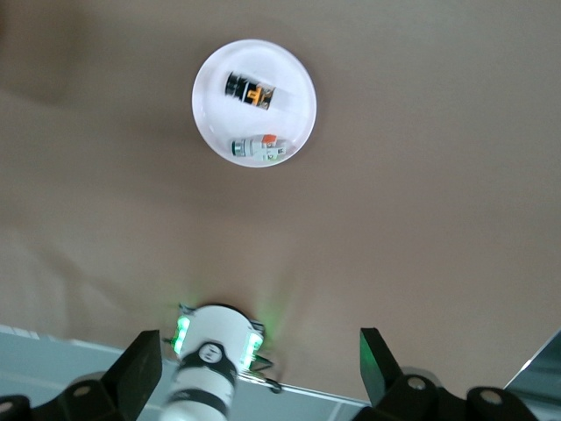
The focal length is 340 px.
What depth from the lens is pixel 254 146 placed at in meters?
0.510

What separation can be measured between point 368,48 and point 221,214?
14.05 inches

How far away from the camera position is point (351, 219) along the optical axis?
1.954ft

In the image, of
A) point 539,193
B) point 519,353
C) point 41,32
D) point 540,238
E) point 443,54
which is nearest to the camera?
point 443,54

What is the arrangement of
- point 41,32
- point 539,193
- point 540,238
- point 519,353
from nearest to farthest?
1. point 41,32
2. point 539,193
3. point 540,238
4. point 519,353

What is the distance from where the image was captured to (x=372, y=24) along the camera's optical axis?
1.469 ft

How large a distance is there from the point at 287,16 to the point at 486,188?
405 mm

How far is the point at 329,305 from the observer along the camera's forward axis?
70.0 centimetres

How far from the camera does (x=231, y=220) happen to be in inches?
24.34

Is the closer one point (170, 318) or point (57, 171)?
point (57, 171)

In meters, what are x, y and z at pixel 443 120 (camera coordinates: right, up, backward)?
(0.238, 0.135, -0.500)

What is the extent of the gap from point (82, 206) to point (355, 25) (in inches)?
21.98

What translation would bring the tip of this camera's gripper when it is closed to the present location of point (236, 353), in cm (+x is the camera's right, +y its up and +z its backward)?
(-8.1, -21.8, -50.3)

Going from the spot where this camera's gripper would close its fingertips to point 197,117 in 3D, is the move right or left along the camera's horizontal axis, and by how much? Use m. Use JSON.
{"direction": "left", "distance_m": 0.117}

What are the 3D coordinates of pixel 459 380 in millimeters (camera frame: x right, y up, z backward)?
(410, -390, -778)

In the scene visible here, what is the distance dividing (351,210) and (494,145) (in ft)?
0.779

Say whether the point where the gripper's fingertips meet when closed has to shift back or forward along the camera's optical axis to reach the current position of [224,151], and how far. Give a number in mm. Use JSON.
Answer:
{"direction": "forward", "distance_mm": 375}

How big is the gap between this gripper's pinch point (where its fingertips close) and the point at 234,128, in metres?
0.417

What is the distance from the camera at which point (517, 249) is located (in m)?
0.596

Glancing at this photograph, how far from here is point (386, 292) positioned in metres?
0.670

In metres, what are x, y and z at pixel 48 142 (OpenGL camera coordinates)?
(-0.398, 0.118, -0.572)

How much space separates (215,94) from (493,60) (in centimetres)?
39.2

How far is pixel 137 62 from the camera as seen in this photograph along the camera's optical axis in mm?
497

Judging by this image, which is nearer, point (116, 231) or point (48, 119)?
point (48, 119)

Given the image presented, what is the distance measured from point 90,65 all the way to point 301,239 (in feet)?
1.438

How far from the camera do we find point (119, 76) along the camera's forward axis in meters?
0.510

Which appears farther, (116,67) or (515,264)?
(515,264)
